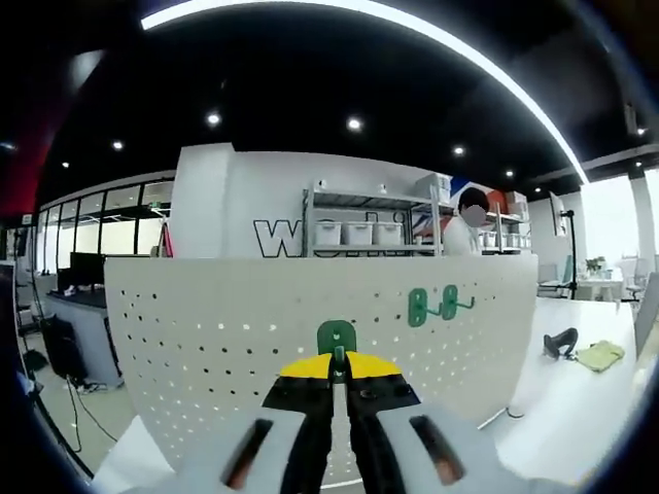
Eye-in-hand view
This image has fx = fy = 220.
viewer distance to the white perforated mounting plate located at <227, 330> (millimeters) ... 179
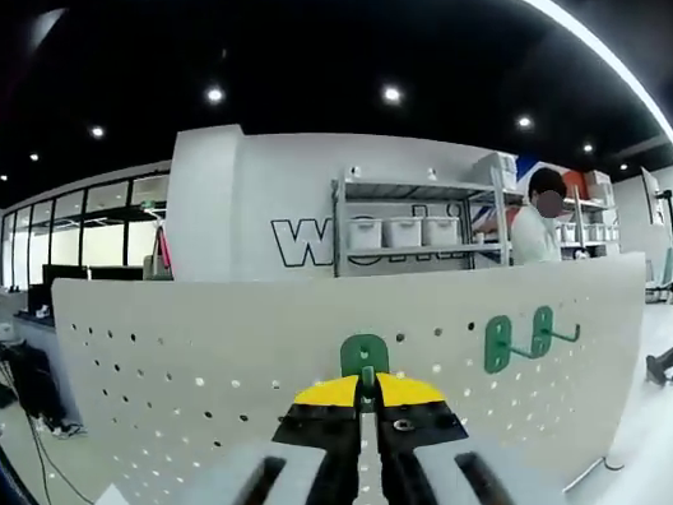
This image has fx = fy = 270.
viewer distance to the surface at <272, 265> (millimeters) ... 2524
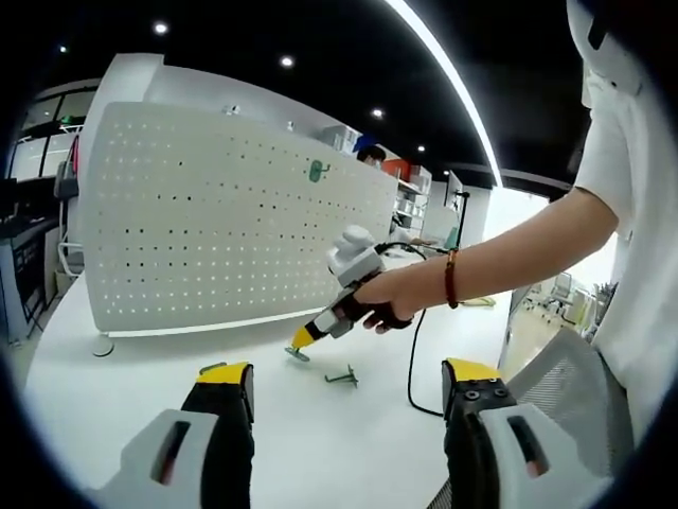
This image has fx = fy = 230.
viewer distance to the loose green hook located at <341, 375> (millimeters) ... 318
